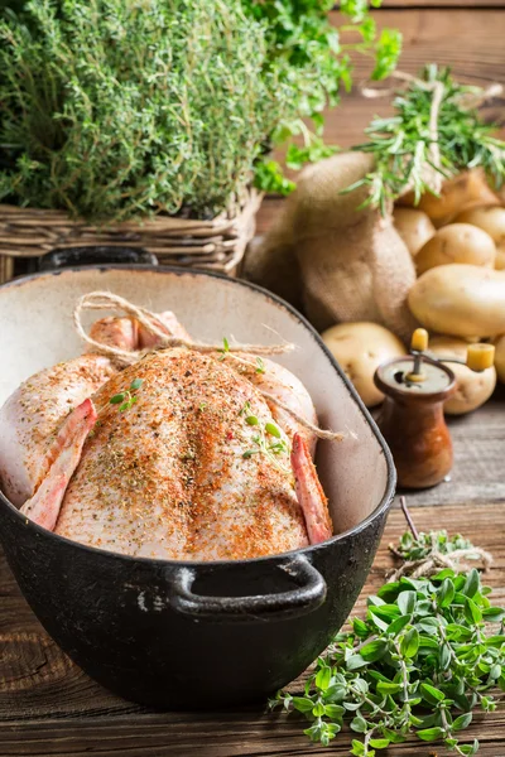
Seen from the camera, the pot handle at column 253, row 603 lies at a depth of 3 feet.
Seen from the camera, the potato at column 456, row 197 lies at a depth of 5 feet.
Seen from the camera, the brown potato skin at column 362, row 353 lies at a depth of 4 feet.
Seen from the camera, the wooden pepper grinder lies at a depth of 4 feet.
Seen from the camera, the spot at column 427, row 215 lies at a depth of 5 feet.
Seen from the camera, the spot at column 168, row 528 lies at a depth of 3 feet.
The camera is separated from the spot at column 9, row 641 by 3 feet.
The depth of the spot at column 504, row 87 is 5 feet.
